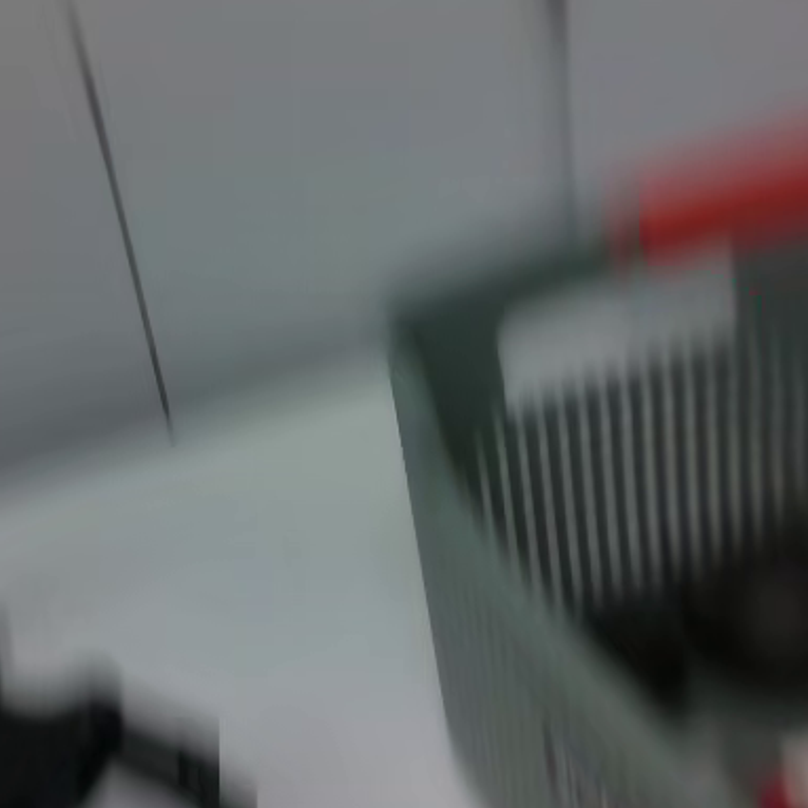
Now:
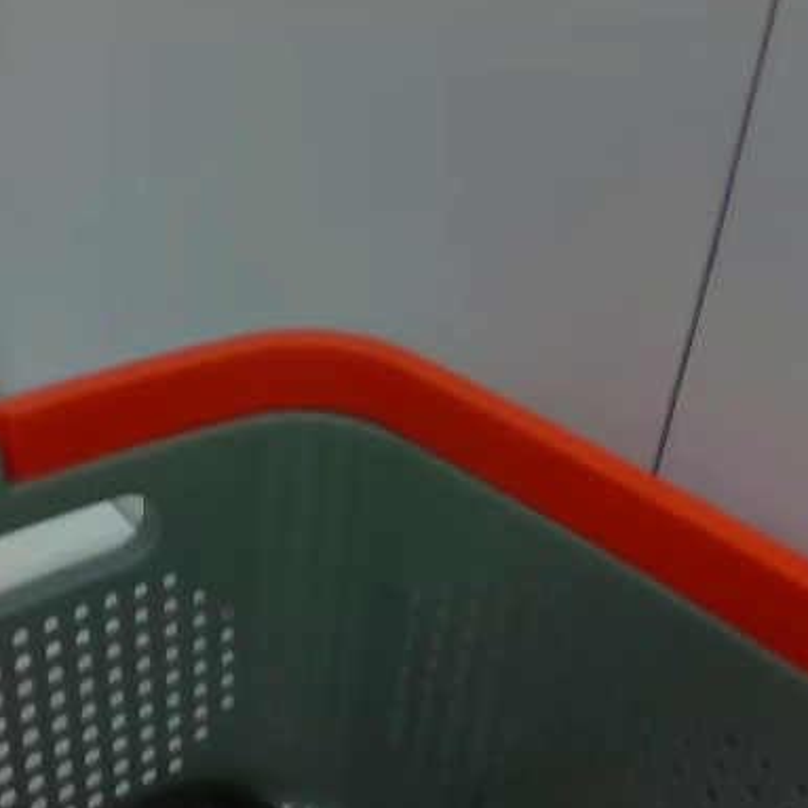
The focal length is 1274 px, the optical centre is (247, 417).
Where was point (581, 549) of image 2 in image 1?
out of view
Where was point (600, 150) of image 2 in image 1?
out of view
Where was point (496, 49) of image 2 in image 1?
out of view
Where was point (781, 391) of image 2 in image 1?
out of view
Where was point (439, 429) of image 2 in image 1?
out of view
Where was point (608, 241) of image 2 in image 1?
out of view
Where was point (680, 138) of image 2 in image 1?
out of view
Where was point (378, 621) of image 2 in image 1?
out of view
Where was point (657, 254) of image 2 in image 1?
out of view
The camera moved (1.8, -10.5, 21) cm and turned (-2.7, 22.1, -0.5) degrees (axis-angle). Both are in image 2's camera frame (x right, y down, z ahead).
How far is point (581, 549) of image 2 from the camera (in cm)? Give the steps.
Same point in image 1: out of view, so can't triangulate
Depth ≈ 34.6 cm
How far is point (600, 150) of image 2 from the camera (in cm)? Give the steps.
Same point in image 1: out of view, so can't triangulate
Depth ≈ 37.6 cm
